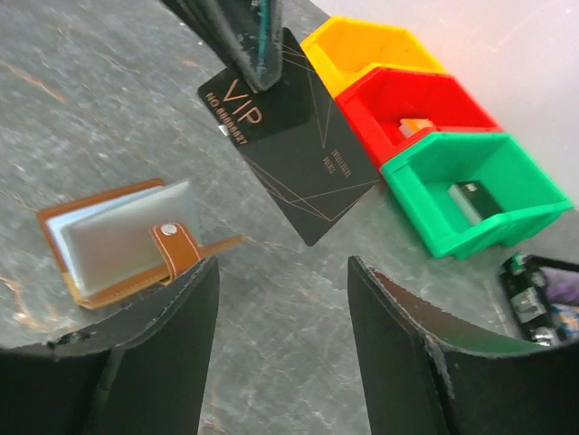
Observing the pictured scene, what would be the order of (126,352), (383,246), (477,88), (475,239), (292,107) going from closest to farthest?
(126,352), (292,107), (475,239), (383,246), (477,88)

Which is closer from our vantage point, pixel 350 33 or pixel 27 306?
pixel 27 306

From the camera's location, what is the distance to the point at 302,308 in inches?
12.89

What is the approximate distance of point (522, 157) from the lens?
46.5 centimetres

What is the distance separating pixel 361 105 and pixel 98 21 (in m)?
0.35

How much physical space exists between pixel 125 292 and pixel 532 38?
619mm

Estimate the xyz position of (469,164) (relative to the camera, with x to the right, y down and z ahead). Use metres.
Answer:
(0.227, -0.067, 0.493)

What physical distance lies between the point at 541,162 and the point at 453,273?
0.32 metres

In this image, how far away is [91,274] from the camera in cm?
25.9

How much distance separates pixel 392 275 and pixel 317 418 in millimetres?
160

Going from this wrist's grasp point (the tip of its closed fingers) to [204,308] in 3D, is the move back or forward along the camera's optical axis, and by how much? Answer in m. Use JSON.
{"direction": "back", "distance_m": 0.031}

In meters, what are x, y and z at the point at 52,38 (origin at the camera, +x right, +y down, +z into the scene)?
(-0.269, -0.202, 0.438)

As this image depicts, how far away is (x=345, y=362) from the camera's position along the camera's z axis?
31.0 cm

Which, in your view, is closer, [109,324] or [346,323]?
[109,324]

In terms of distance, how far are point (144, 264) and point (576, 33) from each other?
0.61 metres

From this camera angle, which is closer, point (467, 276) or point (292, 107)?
point (292, 107)

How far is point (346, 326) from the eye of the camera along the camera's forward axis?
330mm

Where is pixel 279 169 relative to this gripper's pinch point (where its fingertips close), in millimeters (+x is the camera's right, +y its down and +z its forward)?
(-2, -39, 23)

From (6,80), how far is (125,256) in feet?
0.84

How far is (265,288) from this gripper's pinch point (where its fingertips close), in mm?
183

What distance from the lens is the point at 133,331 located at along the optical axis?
0.251 feet

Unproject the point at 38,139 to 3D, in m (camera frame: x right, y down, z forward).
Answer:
(-0.225, -0.070, 0.346)

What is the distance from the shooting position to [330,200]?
18.5 cm

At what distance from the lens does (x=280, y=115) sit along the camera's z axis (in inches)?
6.73

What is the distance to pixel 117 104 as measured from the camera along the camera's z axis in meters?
0.41

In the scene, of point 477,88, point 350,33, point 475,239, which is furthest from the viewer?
point 477,88

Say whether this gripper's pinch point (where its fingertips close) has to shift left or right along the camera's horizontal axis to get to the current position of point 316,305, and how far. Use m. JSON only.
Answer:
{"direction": "right", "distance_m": 0.025}
